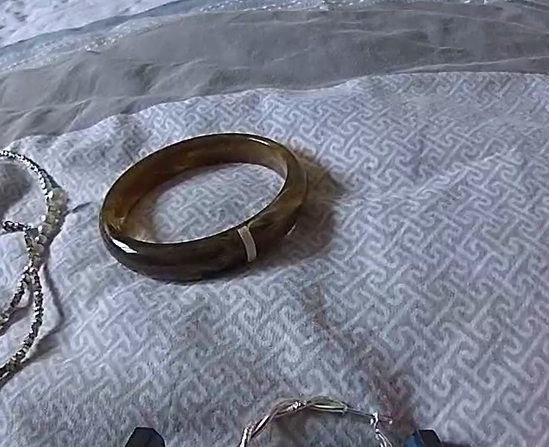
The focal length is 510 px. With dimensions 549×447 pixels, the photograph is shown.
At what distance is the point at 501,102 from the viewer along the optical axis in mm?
196

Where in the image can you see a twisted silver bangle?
[314, 406]

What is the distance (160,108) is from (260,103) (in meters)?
0.052

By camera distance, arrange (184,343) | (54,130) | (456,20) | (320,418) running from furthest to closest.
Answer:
(456,20), (54,130), (184,343), (320,418)

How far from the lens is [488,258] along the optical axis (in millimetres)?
138

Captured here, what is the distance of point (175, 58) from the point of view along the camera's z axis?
301mm

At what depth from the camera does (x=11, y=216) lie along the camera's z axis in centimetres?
20.5

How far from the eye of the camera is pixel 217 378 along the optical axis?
12.4cm

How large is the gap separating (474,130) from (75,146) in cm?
18.0

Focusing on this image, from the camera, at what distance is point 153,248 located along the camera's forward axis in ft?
0.510

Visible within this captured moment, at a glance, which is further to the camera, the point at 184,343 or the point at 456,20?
the point at 456,20

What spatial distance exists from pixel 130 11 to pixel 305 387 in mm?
439

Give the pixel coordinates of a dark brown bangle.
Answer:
(191, 259)

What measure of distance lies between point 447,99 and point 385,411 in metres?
0.141

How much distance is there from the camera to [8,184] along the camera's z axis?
0.740 feet

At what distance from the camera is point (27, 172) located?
0.230 metres

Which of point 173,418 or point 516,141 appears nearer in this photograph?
point 173,418

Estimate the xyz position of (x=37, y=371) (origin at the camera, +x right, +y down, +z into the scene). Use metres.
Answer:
(-0.072, 0.042, 0.137)

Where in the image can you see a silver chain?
[35, 240]

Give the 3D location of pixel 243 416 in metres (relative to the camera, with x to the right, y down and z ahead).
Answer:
(-0.007, 0.046, 0.115)
